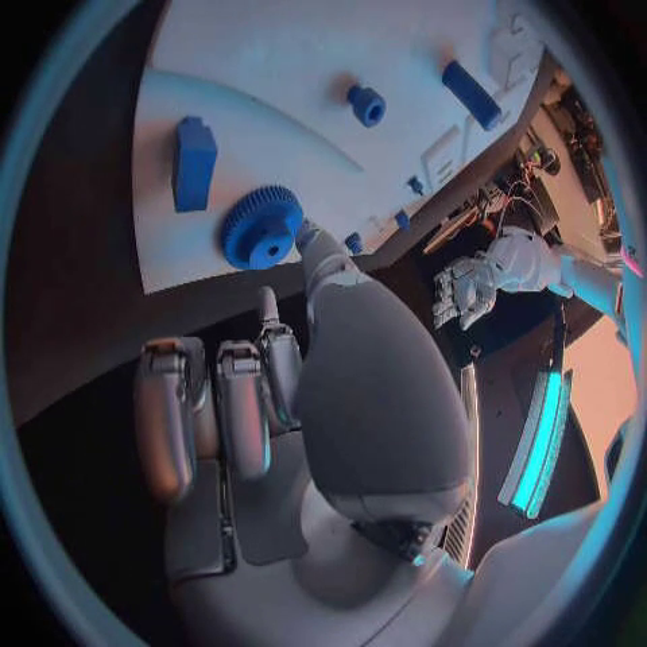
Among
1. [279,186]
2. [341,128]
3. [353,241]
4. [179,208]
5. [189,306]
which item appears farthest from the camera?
[353,241]

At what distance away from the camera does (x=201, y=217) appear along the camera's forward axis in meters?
0.09

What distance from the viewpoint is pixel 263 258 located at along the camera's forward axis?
12.2 cm

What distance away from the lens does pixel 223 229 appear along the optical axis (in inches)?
4.17

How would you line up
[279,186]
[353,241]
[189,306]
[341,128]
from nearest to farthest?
1. [341,128]
2. [279,186]
3. [189,306]
4. [353,241]

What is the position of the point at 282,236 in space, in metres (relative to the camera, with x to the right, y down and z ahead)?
(-0.024, -0.047, 0.115)

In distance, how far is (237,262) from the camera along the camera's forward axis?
0.399ft

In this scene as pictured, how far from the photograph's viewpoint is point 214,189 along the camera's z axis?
0.08m

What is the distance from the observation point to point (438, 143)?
130 millimetres

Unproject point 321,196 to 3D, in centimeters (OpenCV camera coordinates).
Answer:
(0.2, -8.4, 13.6)

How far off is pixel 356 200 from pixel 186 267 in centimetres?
16.2

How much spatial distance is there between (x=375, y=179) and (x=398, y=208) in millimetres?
114

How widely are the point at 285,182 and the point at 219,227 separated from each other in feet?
0.16

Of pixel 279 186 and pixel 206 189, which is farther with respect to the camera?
pixel 279 186

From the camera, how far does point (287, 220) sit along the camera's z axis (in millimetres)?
120

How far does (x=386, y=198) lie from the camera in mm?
195

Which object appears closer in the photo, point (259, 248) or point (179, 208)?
point (179, 208)

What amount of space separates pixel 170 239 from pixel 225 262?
55 millimetres

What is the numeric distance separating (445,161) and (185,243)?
0.28 meters

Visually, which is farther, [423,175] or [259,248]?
[423,175]

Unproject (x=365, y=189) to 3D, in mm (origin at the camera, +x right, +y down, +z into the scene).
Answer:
(47, -106, 158)

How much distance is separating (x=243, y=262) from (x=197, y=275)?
0.140 ft

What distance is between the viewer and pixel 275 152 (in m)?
0.08
